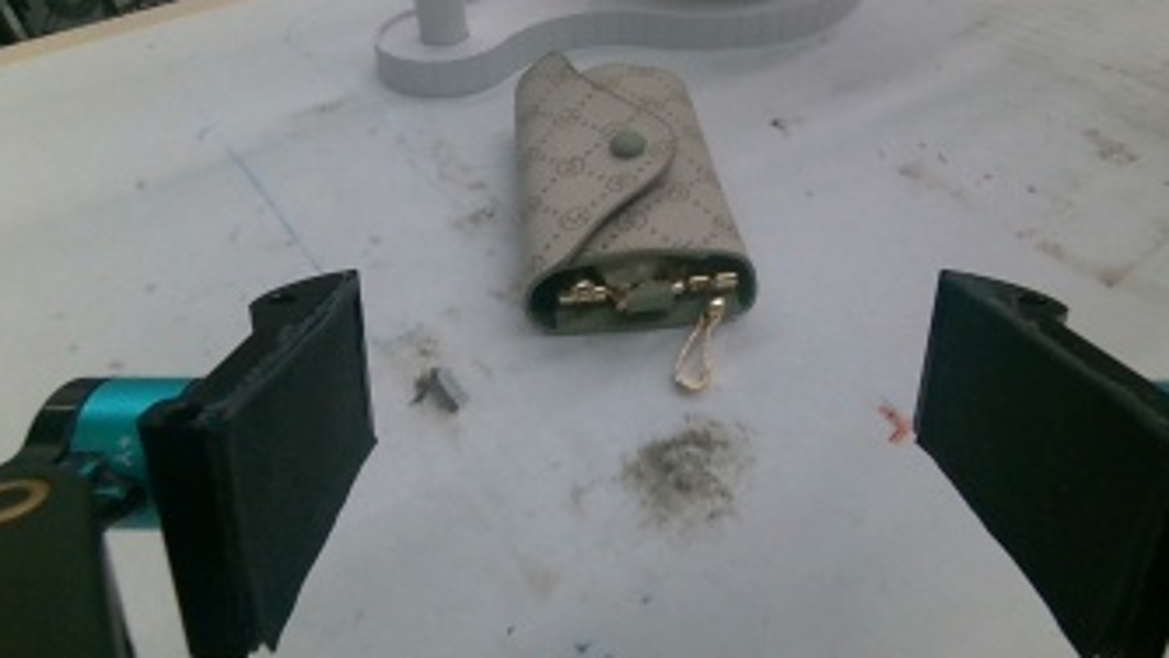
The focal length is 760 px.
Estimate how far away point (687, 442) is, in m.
0.185
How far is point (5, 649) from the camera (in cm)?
4.8
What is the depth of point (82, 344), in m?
0.213
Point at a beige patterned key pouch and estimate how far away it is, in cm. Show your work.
Pixel: (635, 257)
Endpoints: (525, 227), (728, 216)
Apparent size = √((728 − 525)² + (227 − 216)²) = 203 px
Actual size ≈ 5.6 cm
Distance = focal length × actual size ÷ apparent size = 760 × 5.6 ÷ 203 = 21.0 cm
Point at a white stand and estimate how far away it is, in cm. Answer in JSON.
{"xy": [575, 1], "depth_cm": 33.4}
